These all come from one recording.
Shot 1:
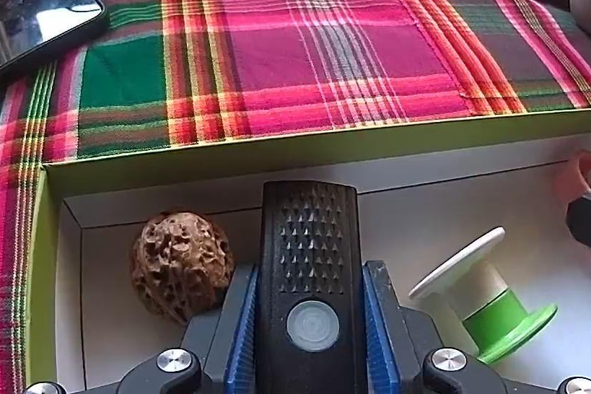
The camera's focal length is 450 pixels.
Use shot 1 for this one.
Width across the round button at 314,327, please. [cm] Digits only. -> 1.3
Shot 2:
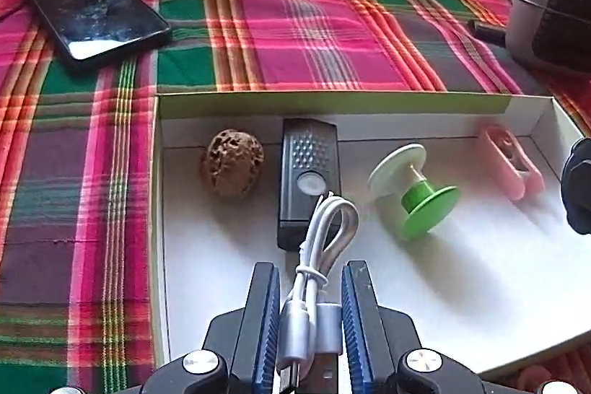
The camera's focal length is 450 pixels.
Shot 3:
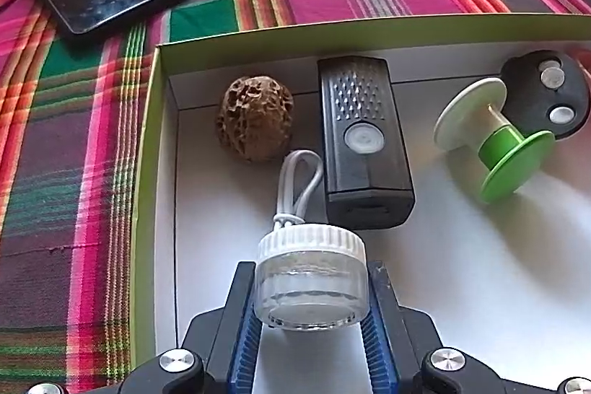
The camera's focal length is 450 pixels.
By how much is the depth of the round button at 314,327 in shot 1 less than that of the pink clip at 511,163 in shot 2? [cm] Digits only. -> 14.1
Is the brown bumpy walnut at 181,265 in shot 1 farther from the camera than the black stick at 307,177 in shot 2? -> No.
